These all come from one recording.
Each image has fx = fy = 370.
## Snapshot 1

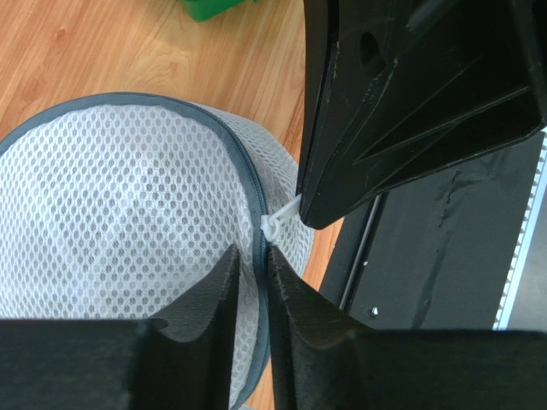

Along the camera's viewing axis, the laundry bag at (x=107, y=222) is 146 millimetres out.
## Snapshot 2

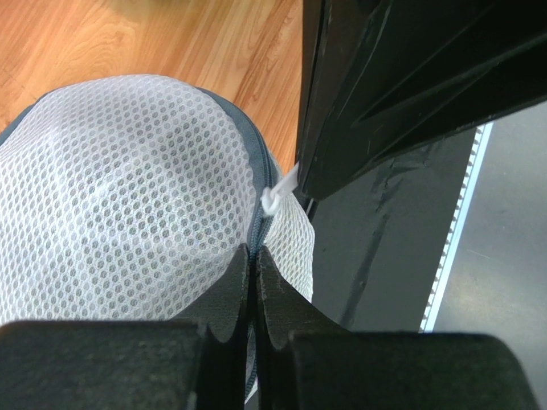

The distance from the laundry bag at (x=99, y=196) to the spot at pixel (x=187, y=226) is 38 millimetres.
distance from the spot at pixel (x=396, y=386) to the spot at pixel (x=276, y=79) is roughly 305 millimetres
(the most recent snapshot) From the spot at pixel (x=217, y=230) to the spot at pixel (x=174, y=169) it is 31 millimetres.
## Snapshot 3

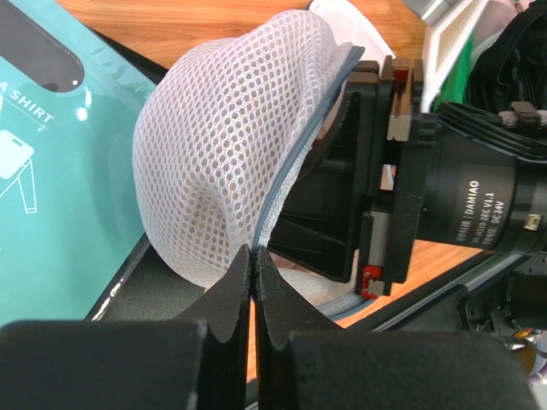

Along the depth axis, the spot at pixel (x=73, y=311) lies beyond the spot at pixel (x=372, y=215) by 47 millimetres.
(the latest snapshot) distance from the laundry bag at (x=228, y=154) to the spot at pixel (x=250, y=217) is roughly 29 millimetres
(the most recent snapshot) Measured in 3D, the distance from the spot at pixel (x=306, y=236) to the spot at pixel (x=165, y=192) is 74 millimetres.
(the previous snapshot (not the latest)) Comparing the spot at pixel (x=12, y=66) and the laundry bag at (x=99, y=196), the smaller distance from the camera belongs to the laundry bag at (x=99, y=196).
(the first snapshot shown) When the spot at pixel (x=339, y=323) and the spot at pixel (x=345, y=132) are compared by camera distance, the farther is the spot at pixel (x=345, y=132).
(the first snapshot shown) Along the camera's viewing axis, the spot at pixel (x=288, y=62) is 303 millimetres out.
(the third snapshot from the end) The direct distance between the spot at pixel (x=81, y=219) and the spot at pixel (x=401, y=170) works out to 125 millimetres.
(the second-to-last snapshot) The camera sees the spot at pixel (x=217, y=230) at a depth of 146 millimetres.
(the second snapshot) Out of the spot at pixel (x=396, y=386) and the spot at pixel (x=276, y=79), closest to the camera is the spot at pixel (x=396, y=386).
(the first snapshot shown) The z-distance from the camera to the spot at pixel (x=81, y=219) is 146 millimetres.
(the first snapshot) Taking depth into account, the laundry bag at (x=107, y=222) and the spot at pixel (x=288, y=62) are 215 millimetres apart.
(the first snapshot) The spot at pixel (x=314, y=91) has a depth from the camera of 108 millimetres.
